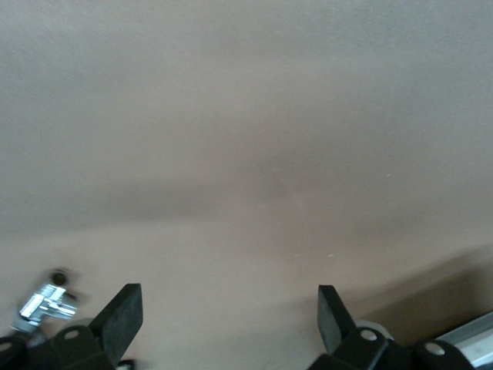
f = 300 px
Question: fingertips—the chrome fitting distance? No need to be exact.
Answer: about 0.19 metres

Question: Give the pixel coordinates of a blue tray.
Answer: I can't see the blue tray here.

